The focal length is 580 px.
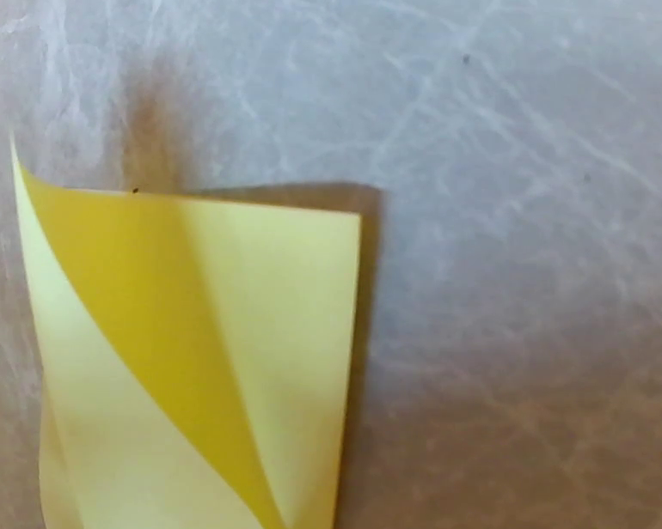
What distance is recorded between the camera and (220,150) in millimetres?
100

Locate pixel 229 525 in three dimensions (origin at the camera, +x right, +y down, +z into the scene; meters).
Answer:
(-0.017, 0.045, 0.091)

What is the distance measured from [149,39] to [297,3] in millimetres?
42

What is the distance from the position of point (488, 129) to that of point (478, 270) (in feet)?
0.06

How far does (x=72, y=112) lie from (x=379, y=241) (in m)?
0.10

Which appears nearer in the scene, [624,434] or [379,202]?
[624,434]

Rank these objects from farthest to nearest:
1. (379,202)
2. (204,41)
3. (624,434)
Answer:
1. (204,41)
2. (379,202)
3. (624,434)

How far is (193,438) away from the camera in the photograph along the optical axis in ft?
0.30

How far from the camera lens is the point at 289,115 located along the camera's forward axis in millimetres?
91

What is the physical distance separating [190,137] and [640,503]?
0.10m

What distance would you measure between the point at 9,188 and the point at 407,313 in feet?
0.46

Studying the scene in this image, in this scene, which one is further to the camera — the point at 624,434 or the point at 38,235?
the point at 38,235

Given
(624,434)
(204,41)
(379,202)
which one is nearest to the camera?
(624,434)

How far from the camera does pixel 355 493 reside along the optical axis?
0.08 m

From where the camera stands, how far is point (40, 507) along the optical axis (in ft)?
0.50

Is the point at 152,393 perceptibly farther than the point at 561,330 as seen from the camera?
Yes

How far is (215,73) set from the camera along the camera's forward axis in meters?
0.10

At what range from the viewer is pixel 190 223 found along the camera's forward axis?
0.312ft

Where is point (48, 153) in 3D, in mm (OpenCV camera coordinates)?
(-76, -31, 141)

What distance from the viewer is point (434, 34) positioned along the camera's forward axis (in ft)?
0.25

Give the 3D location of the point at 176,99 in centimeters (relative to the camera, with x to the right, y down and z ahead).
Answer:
(-3.0, -3.3, 10.8)

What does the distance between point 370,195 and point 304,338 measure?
0.02 m

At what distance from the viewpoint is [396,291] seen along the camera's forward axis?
80 mm
